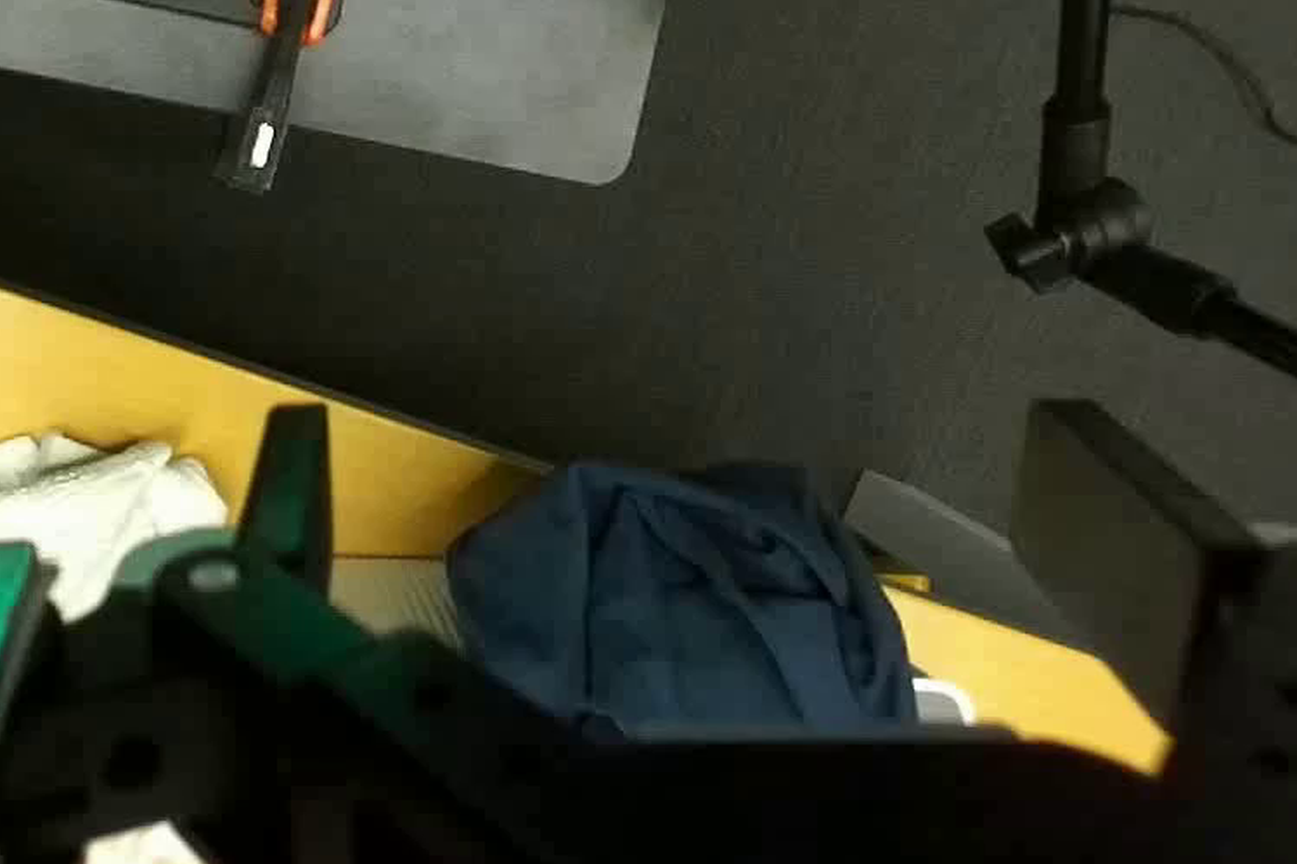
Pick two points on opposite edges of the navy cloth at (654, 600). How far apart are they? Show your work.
True size ≈ 19.1 cm
Edges: (456, 604), (884, 596)
Apparent size = √((884 − 456)² + (604 − 596)²) = 428 px
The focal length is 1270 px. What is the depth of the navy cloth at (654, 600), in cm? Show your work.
Distance = focal length × true size / apparent size = 1270 × 19.1 / 428 = 56.7 cm
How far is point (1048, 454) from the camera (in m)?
0.154
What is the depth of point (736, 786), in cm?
8.6
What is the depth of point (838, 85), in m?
1.516
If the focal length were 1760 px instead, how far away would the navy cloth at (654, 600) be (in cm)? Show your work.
Distance = focal length × true size / apparent size = 1760 × 19.1 / 428 = 78.5 cm
